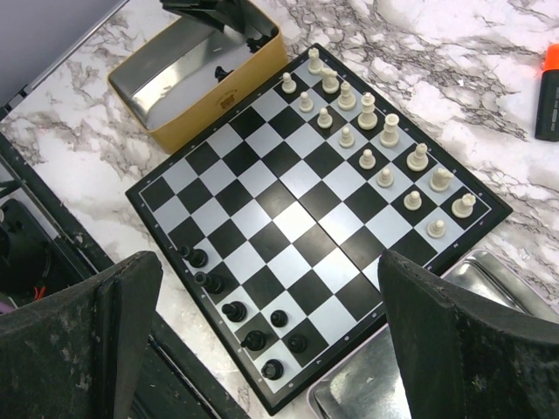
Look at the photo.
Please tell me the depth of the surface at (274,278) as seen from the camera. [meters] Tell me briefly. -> The surface at (274,278) appears at a camera distance of 0.360 m.
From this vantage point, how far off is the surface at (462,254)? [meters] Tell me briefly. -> Seen from the camera, the surface at (462,254) lies at a depth of 0.336 m.
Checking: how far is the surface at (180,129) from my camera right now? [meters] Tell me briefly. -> The depth of the surface at (180,129) is 0.418 m.
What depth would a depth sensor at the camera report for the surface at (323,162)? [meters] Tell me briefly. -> Along the camera's viewing axis, the surface at (323,162) is 0.390 m out.
